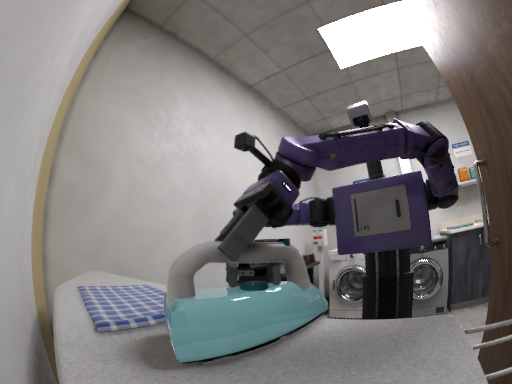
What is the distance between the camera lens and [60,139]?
712 millimetres

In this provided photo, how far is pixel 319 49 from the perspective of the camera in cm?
163.7

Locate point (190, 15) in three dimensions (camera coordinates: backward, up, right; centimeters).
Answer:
(-121.7, 141.1, -52.4)

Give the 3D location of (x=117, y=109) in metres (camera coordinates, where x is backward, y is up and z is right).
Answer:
(-0.996, 0.487, -0.818)

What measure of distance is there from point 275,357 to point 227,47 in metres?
2.101

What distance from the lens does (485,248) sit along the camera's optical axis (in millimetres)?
1170

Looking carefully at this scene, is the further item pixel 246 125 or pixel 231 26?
pixel 246 125

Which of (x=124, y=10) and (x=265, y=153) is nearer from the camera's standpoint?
(x=124, y=10)

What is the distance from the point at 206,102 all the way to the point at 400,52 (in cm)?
202.9

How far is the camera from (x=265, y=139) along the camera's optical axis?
226.9cm

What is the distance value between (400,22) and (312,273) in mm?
2480

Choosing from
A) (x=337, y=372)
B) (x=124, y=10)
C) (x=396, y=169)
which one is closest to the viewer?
(x=337, y=372)

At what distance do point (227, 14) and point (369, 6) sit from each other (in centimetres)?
117.2

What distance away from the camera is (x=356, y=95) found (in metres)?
2.296

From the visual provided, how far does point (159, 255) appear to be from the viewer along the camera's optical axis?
1094 mm

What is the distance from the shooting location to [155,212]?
1130 mm

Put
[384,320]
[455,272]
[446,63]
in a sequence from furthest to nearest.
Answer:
[455,272]
[446,63]
[384,320]

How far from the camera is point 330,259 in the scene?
7.482 ft

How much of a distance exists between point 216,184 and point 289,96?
1.554 meters

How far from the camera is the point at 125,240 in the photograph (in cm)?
94.8

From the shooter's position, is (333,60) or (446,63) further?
(333,60)

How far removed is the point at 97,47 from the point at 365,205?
1630mm

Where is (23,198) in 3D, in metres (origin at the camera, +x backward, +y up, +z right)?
(-0.239, -0.013, -0.470)
